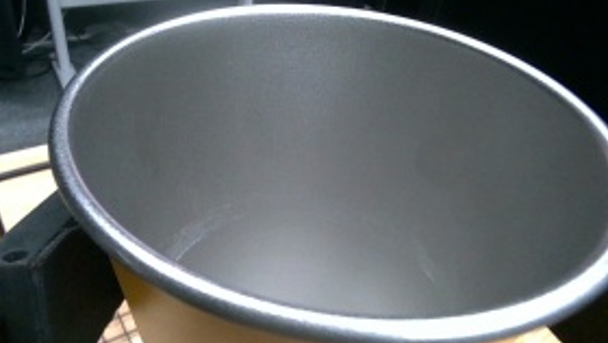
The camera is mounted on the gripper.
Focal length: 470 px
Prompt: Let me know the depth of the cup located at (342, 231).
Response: About 12.7 cm.

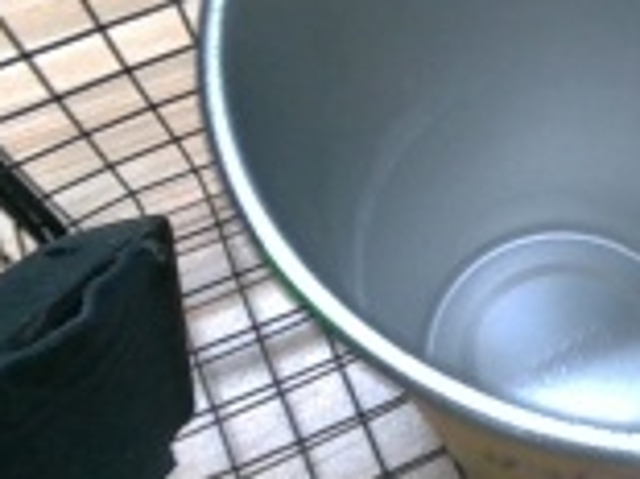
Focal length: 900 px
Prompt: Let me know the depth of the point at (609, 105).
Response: About 14.0 cm.

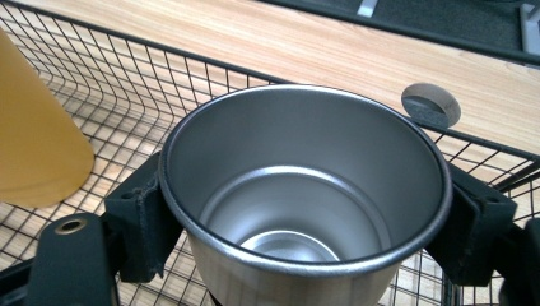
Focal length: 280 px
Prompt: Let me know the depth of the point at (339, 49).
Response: About 26.6 cm.

